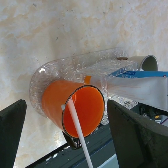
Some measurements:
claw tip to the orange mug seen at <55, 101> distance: 9.3 centimeters
